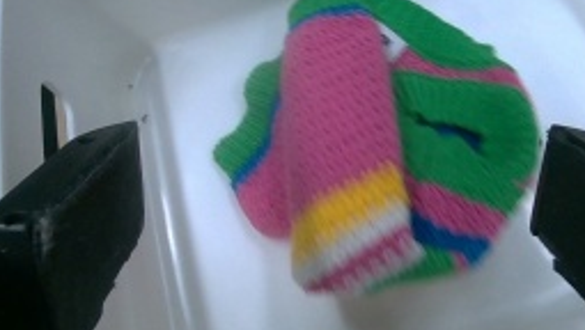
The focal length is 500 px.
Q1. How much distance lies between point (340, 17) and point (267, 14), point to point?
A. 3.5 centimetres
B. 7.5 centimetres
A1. B

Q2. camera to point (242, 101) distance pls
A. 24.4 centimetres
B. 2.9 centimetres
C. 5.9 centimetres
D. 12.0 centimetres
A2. A

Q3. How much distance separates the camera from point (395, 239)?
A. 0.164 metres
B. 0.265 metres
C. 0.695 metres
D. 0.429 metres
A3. A

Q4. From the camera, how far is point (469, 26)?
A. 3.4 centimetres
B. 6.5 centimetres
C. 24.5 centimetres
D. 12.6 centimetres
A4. C

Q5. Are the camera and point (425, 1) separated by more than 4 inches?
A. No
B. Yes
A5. B

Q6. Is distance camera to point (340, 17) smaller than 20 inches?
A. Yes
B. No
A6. A

